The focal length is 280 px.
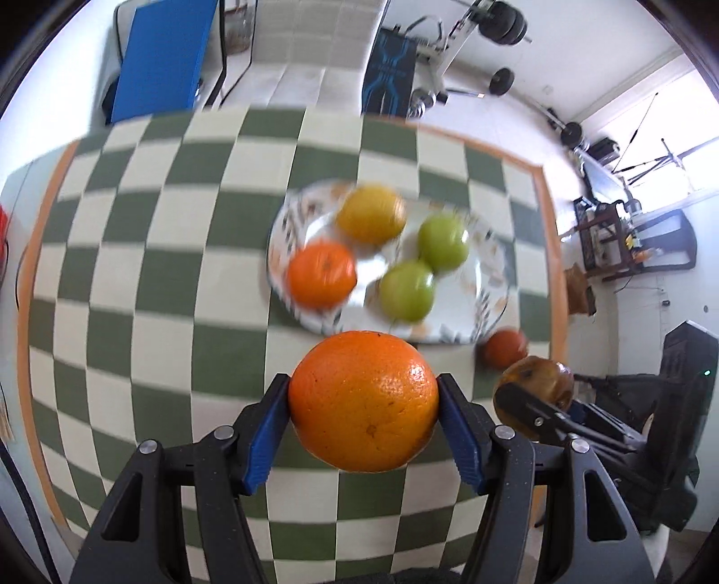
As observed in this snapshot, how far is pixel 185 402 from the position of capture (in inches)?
9.17

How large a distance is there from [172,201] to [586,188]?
8.989ft

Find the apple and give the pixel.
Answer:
(534, 386)

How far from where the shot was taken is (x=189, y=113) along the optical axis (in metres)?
0.261

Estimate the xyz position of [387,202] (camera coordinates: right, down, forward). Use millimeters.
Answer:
(23, -95, 242)

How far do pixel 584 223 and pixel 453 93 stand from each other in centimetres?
126.3

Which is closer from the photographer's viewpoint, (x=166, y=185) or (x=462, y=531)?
(x=166, y=185)

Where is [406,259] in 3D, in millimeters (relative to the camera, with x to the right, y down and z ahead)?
(50, -51, 302)

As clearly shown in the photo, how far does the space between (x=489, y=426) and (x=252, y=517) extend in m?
0.306

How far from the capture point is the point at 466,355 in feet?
1.036

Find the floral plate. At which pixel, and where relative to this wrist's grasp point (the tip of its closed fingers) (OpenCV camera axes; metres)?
[488,261], offset (0.159, -0.090, 0.187)

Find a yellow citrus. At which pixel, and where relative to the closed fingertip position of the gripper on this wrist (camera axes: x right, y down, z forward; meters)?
[370,213], offset (0.008, -0.118, 0.109)

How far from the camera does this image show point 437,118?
1.263 metres

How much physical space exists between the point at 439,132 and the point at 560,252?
0.945 feet

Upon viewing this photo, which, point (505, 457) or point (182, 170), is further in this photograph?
point (182, 170)

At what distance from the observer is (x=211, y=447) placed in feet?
0.212

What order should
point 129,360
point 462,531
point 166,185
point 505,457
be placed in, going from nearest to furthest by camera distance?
point 505,457 → point 129,360 → point 166,185 → point 462,531

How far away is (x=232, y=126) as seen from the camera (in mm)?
276

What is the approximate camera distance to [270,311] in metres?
0.267

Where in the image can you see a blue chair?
(158, 59)

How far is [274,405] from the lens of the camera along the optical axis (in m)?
0.092
